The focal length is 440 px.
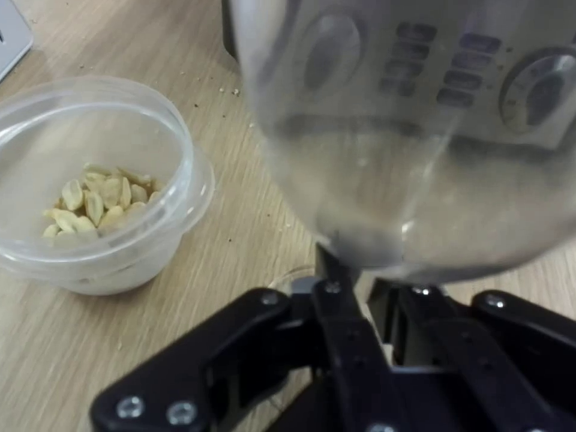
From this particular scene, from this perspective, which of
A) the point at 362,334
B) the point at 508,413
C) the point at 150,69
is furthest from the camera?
the point at 150,69

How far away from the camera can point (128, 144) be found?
0.210 meters

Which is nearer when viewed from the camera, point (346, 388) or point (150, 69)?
point (346, 388)

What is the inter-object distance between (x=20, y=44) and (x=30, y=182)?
163mm

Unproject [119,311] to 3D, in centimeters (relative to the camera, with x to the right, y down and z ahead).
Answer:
(-7.5, 4.3, 19.3)

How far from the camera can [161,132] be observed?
0.642ft

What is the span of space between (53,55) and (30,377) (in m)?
0.233

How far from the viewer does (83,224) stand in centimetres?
20.5

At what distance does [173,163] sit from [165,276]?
0.174 ft

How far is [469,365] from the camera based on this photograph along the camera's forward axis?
0.295 feet

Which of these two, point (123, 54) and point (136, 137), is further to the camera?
point (123, 54)

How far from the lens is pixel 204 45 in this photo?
1.061ft

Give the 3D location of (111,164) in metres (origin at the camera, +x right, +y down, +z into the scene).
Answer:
(-0.088, -0.026, 0.217)

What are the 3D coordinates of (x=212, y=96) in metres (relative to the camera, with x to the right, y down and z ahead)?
(-0.050, -0.078, 0.289)

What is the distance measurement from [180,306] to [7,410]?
0.075m

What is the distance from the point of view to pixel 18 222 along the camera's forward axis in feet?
0.595

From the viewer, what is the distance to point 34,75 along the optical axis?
293 millimetres

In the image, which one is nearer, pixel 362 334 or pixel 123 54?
pixel 362 334

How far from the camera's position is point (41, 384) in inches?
6.80

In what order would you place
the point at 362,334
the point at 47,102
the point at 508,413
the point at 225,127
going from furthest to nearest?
the point at 225,127, the point at 47,102, the point at 362,334, the point at 508,413

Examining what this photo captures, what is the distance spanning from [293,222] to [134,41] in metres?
0.199

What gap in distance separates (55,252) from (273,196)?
115mm

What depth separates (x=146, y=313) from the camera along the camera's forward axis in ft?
0.634
